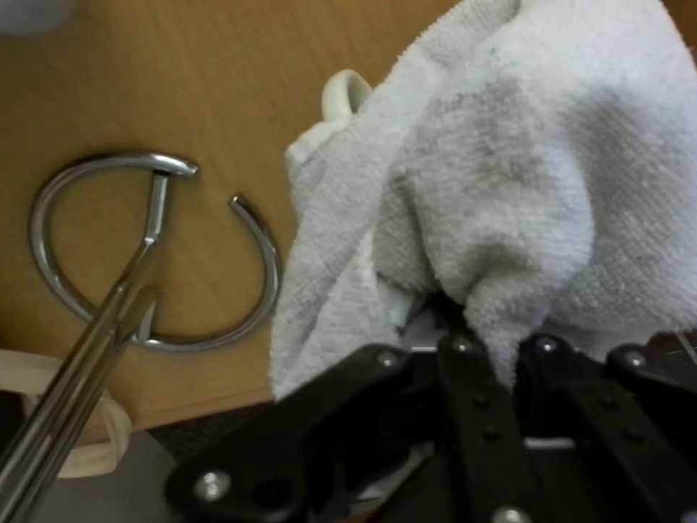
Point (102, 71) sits 24cm from the camera.
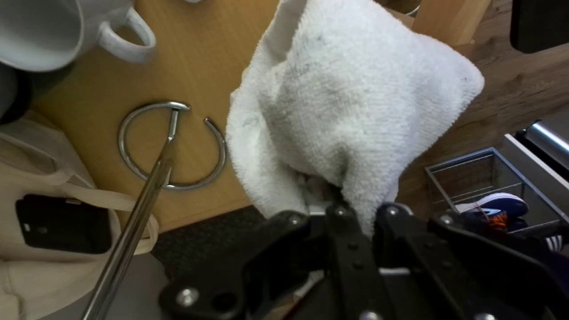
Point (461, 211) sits 136cm from the camera.
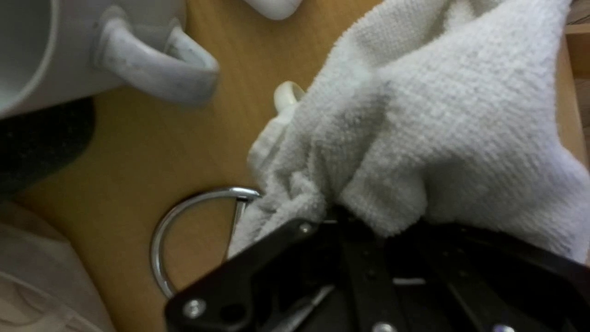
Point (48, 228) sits 25cm from the camera.
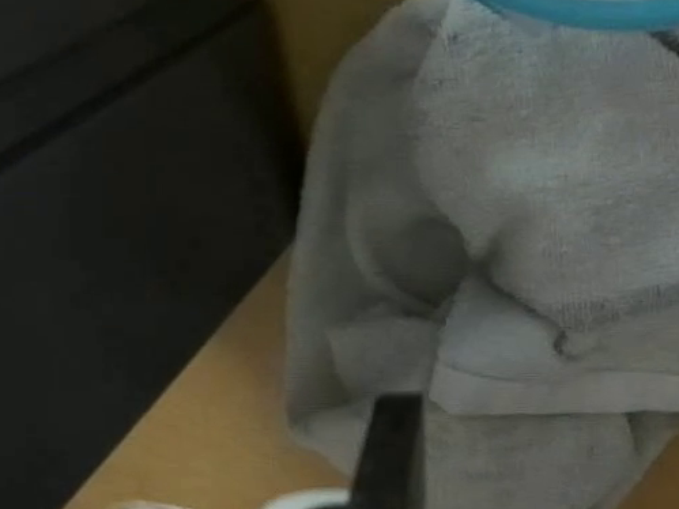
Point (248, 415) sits 48cm from the camera.
